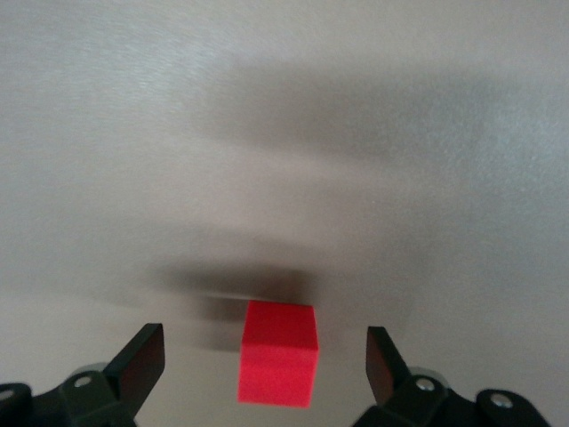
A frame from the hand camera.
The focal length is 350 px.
**Question:** Give me the range from the camera to the red cube. Use a full sentence.
**Answer:** The distance between the lens and the red cube is 15.1 centimeters.

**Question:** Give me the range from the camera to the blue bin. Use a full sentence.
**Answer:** The camera can't see the blue bin from here.

